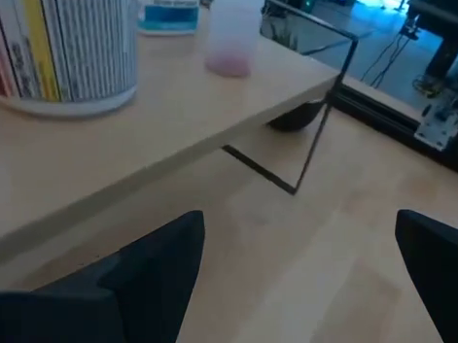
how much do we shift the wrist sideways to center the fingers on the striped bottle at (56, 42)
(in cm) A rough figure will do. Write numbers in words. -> Left by nine centimetres.
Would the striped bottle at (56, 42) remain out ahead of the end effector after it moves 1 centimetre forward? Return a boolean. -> True
